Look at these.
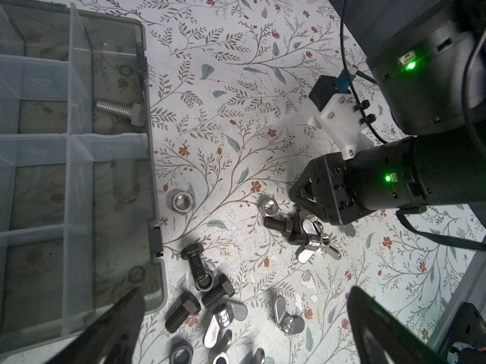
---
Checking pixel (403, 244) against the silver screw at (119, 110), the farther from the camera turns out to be pixel (403, 244).
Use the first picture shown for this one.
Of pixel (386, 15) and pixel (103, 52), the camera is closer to pixel (103, 52).
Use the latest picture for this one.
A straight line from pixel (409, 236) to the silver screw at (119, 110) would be 47.6 centimeters long.
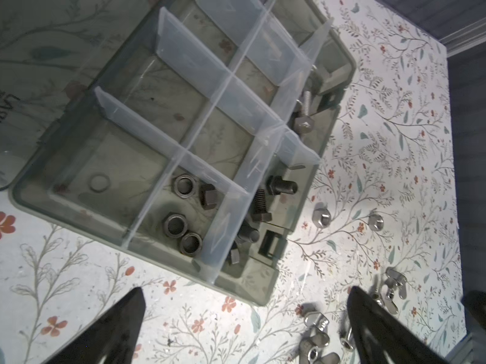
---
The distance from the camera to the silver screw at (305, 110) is 26.2 centimeters.
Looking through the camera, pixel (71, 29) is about 16.7 centimeters away.
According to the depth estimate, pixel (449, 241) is 49.2 centimeters from the camera.
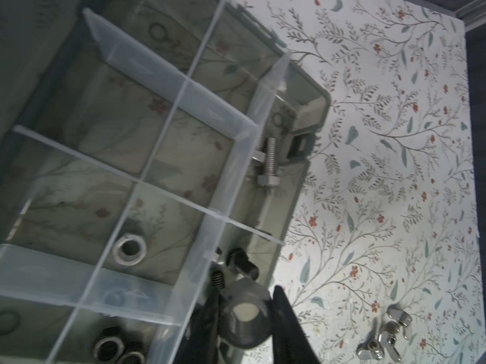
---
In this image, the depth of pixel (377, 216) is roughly 31.5 centimeters.
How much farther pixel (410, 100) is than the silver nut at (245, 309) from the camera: 26.5 centimeters.
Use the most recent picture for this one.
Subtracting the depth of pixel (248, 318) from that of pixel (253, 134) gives 8.0 centimeters.
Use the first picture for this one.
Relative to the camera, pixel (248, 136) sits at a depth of 30.6 centimeters.
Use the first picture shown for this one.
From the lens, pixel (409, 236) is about 34.8 centimeters away.
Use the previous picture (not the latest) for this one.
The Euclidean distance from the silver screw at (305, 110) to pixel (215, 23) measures 13.8 centimeters.
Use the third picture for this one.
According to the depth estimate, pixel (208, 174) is 20.4 centimeters from the camera.
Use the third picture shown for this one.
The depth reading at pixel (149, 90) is 18.3 centimeters.
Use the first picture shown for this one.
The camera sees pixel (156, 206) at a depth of 19.6 centimeters.
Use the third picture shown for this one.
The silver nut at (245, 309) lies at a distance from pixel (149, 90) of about 18.0 centimeters.
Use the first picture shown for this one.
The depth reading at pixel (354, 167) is 20.0 centimeters.
